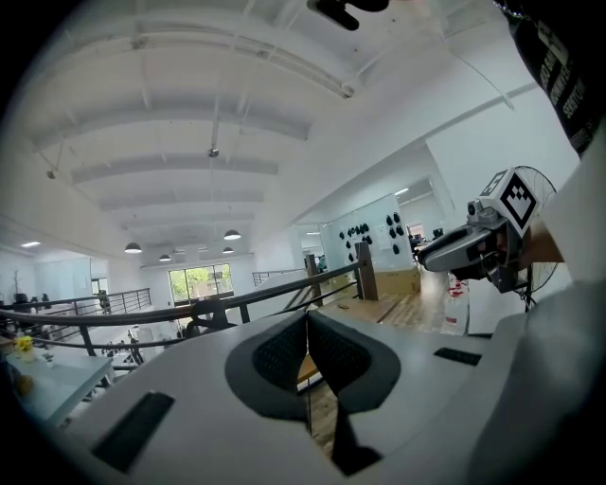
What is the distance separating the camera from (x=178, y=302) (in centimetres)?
451.3

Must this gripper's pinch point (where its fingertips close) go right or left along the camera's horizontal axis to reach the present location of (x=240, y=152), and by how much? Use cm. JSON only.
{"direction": "left", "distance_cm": 144.9}

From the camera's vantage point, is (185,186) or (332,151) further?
(185,186)

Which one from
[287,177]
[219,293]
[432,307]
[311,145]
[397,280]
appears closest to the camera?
[432,307]

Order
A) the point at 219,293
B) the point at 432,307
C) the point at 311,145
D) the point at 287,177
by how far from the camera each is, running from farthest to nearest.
the point at 219,293 → the point at 287,177 → the point at 311,145 → the point at 432,307

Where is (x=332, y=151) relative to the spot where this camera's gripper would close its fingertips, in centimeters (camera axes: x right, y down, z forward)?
(44.8, -152.6, 196.1)

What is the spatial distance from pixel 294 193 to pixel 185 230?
15.726 feet

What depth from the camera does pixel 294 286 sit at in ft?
4.031

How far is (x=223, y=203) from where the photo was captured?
431.1cm

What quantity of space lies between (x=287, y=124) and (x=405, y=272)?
3798 mm

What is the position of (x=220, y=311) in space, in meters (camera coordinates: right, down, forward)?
(-0.480, 0.396, 0.698)

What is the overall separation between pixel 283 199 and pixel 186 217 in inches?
146.19

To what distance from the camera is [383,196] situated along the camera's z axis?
134.63 inches

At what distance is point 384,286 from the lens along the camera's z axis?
3013 mm

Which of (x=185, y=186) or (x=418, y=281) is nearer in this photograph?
(x=418, y=281)

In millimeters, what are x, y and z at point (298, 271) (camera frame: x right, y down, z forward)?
(-128, 642, 3040)

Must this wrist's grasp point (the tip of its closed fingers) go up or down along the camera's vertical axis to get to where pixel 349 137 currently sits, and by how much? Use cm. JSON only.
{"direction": "up", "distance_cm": 157.0}

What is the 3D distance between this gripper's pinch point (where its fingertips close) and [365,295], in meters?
2.038

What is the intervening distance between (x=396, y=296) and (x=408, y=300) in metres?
0.414

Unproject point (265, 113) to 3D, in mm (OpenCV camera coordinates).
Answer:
(-666, -2196, 1907)

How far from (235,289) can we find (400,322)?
5.720 metres

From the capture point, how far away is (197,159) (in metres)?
2.525

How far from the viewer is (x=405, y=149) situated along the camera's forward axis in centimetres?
127.0

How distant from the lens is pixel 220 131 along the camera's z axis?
2001mm

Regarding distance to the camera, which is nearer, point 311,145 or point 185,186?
point 311,145

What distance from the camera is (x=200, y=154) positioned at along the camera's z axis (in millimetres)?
2425

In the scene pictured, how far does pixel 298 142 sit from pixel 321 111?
2.757 feet
